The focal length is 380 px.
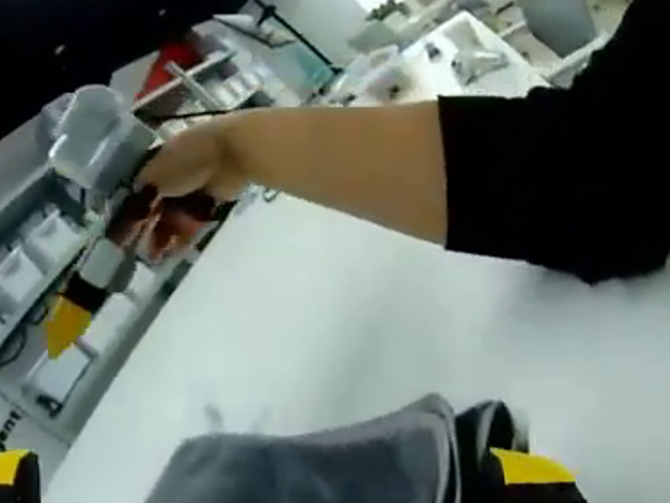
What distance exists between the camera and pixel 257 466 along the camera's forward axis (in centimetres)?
25.0

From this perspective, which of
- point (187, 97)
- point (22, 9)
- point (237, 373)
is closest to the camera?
point (237, 373)

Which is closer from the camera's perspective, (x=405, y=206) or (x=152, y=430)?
(x=405, y=206)

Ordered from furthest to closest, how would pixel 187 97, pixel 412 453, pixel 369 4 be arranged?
pixel 369 4 → pixel 187 97 → pixel 412 453

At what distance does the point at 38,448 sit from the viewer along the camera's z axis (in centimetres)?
165.0

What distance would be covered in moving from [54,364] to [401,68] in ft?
7.597

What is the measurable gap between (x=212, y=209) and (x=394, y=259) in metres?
0.201

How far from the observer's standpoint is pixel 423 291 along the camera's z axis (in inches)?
13.20

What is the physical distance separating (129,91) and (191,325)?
3819mm

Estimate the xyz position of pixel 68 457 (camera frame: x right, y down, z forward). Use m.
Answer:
(-0.669, 0.531, 0.689)

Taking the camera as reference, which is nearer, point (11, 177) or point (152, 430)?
point (152, 430)

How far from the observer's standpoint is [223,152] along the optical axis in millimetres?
268

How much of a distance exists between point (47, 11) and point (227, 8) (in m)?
3.294

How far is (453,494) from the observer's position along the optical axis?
0.135 metres

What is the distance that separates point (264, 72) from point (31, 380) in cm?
437.0

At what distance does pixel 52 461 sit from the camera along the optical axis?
1.685 m

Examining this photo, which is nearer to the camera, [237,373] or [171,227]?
[171,227]

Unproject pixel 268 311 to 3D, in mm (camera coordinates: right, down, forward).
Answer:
(-96, 86, 535)

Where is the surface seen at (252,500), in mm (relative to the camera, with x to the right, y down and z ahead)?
(-52, 178, 224)

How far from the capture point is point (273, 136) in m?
0.255

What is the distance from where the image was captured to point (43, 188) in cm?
208.0

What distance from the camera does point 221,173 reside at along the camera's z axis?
276 millimetres

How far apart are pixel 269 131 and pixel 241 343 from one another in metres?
0.346
